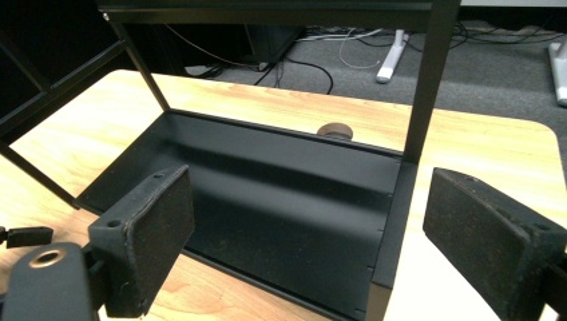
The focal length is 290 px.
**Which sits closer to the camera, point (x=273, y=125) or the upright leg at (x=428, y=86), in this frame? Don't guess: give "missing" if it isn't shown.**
the upright leg at (x=428, y=86)

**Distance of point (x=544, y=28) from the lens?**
approx. 168.6 cm

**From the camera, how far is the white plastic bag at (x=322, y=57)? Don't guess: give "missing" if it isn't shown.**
missing

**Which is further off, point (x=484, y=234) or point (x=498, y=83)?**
point (x=498, y=83)

